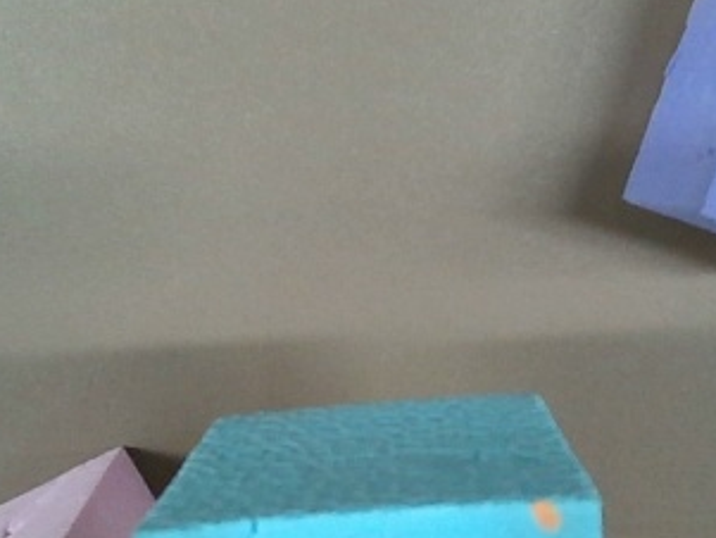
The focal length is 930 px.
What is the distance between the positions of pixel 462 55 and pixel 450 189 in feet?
0.120

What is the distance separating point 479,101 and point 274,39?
0.058m

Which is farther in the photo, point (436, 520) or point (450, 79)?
point (450, 79)

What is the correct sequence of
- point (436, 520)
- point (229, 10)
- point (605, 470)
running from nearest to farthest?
point (436, 520) < point (229, 10) < point (605, 470)

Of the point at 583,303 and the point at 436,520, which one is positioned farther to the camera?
the point at 583,303

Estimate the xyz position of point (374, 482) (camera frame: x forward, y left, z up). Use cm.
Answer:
(12.2, -0.2, -2.9)

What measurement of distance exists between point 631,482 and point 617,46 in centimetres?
13.1

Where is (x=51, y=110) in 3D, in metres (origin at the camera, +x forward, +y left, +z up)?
(0.261, 0.081, 0.041)

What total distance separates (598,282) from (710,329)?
0.128 ft

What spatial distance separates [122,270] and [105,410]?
0.137ft

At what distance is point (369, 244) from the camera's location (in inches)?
10.52

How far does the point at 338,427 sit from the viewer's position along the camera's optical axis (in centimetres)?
15.1

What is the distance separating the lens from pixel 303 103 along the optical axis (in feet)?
0.857

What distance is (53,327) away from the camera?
270 millimetres

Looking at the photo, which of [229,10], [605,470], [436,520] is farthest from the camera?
[605,470]

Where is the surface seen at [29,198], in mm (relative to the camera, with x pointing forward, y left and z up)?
(264, 88, 18)

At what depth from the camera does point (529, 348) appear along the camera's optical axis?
0.893 feet

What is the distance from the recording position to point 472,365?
0.273 meters

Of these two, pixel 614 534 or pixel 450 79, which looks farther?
pixel 614 534

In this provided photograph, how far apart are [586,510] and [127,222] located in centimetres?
18.5

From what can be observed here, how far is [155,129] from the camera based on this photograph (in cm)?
26.2

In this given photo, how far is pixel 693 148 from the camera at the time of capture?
22.4cm

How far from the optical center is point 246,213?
26.5 centimetres
